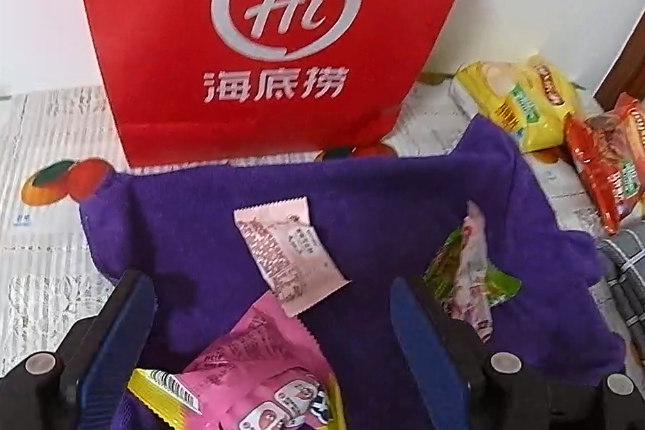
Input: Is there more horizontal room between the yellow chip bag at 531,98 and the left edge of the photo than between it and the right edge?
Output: Yes.
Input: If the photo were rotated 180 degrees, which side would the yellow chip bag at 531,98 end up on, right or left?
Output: Left.
